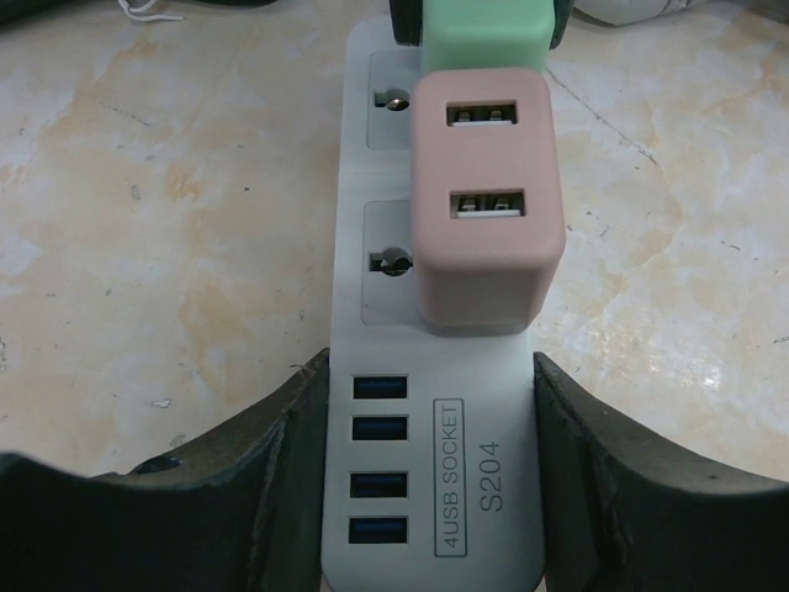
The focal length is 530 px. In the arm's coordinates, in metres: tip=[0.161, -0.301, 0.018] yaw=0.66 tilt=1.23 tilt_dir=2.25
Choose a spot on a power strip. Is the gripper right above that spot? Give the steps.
Power strip: at (430, 486)
Where the gripper would land: (434, 365)
Error right in the image: about 0.000 m
Error up in the image: about -0.033 m
Image right, in the arm's axes = (cos(yaw), sin(yaw)) = (cos(0.66), sin(0.66)) = (0.790, 0.613)
Image up, in the arm's axes = (-sin(yaw), cos(yaw)) = (-0.613, 0.790)
Move = error right * image right + error up * image up = 0.000 * (0.790, 0.613) + (-0.033) * (-0.613, 0.790) = (0.020, -0.026) m
Target = tip + move = (0.161, -0.301) + (0.020, -0.026) = (0.181, -0.327) m
Distance to move = sqrt(0.020^2 + (-0.026)^2) = 0.033 m
Lined up (within 0.02 m)? 0.033 >= 0.02, so no
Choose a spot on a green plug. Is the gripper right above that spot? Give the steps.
Green plug: at (481, 33)
Where the gripper would land: (434, 365)
Error right in the image: about 0.011 m
Error up in the image: about 0.047 m
Image right, in the arm's axes = (cos(yaw), sin(yaw)) = (cos(0.66), sin(0.66)) = (0.790, 0.613)
Image up, in the arm's axes = (-sin(yaw), cos(yaw)) = (-0.613, 0.790)
Move = error right * image right + error up * image up = 0.011 * (0.790, 0.613) + 0.047 * (-0.613, 0.790) = (-0.020, 0.044) m
Target = tip + move = (0.161, -0.301) + (-0.020, 0.044) = (0.141, -0.257) m
Distance to move = sqrt((-0.020)^2 + 0.044^2) = 0.048 m
Lined up (within 0.02 m)? 0.048 >= 0.02, so no
